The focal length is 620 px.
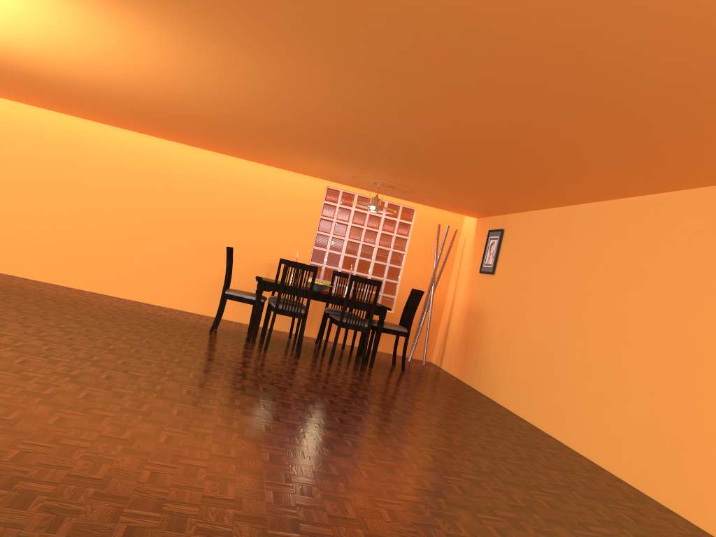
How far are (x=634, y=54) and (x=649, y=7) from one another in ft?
1.05

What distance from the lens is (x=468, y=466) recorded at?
3111 millimetres

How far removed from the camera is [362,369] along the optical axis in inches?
215

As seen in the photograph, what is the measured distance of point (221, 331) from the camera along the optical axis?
5899 millimetres

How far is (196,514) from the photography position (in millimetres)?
1864

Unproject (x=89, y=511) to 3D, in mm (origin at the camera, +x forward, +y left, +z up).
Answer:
(1734, 752, -679)

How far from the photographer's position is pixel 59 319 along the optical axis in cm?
459

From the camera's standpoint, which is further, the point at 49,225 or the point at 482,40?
the point at 49,225

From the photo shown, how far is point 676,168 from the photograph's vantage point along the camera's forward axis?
126 inches

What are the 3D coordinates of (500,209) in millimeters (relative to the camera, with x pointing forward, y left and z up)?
(5855, -1350, 558)

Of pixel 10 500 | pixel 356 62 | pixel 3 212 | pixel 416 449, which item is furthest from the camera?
pixel 3 212

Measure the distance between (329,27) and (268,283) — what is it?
11.0ft

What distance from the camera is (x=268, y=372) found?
4.38 metres

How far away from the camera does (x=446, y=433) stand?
3736mm

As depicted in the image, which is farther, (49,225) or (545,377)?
(49,225)

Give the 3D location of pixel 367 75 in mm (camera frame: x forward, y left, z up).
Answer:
(2844, -43, 887)

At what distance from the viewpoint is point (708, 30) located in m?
1.77

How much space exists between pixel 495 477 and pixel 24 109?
19.7 feet

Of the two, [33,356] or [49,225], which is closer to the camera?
[33,356]

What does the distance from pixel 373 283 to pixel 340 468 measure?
291 centimetres

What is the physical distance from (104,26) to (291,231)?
4.05 meters

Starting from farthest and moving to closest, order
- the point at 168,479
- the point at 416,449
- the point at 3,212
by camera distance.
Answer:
the point at 3,212 > the point at 416,449 > the point at 168,479

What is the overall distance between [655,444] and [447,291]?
4.02m
